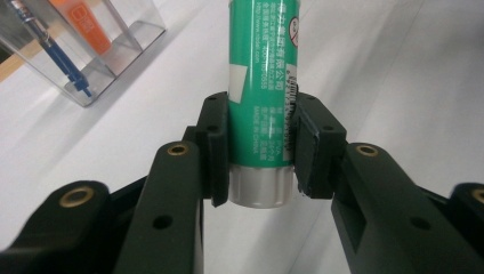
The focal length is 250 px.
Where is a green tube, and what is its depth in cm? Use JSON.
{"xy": [269, 71], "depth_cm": 8.6}
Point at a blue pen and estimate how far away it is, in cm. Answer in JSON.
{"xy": [32, 25], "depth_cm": 18.4}
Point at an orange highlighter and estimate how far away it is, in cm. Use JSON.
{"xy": [96, 35], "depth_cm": 22.3}
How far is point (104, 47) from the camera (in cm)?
23.3
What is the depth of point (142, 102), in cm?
23.1
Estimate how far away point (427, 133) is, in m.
0.16
